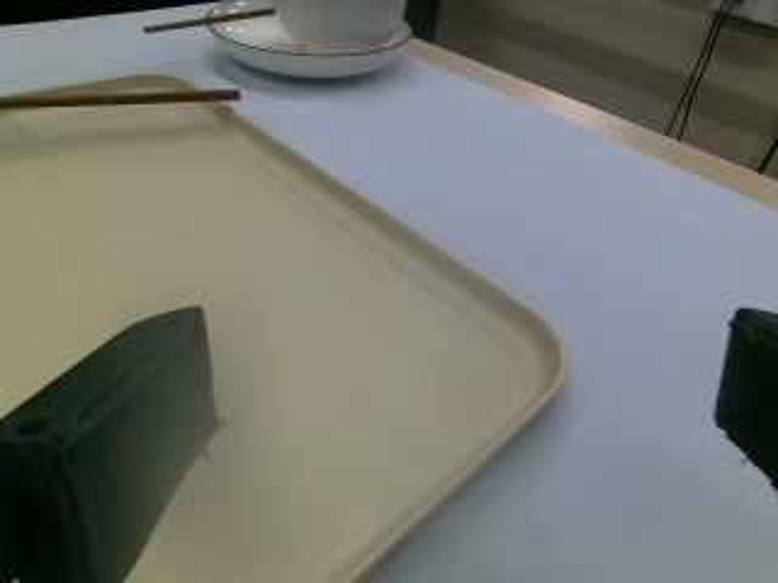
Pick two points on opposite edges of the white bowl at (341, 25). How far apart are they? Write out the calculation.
Real size ≈ 9.2 cm
Opposite edges: (285, 25), (399, 25)
Size in the image = 399 − 285 = 114 px
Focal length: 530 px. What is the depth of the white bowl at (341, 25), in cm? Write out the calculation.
Distance from the camera = focal length × real size / size in the image = 530 × 9.2 / 114 = 42.8 cm
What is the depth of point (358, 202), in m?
0.290
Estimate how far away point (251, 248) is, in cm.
26.4
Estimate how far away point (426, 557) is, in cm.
16.4
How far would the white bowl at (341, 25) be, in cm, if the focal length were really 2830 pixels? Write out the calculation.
Distance from the camera = focal length × real size / size in the image = 2830 × 9.2 / 114 = 228.4 cm
